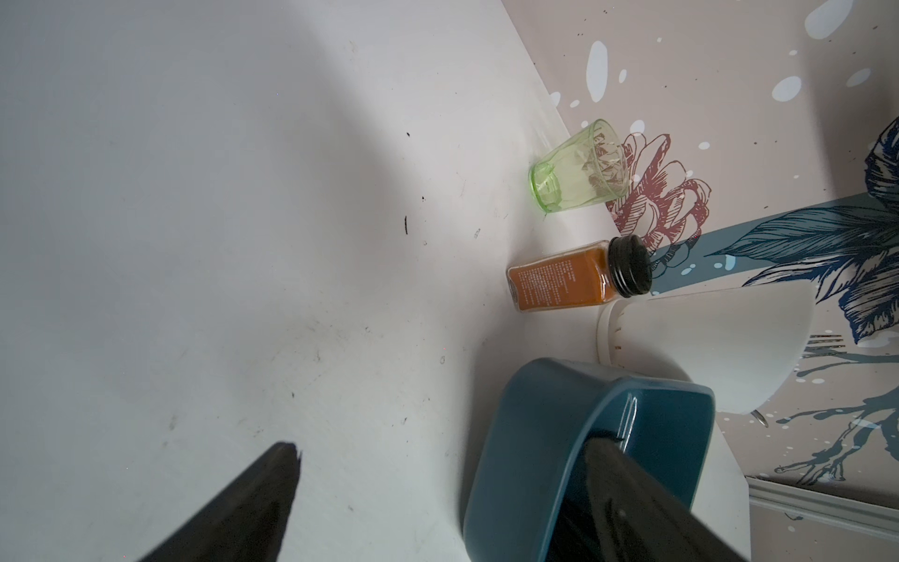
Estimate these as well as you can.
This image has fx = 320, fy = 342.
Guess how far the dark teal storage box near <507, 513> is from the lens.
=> 7.0 in
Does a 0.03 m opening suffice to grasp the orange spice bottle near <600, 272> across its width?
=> no
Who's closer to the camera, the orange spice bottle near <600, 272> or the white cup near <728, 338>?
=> the orange spice bottle
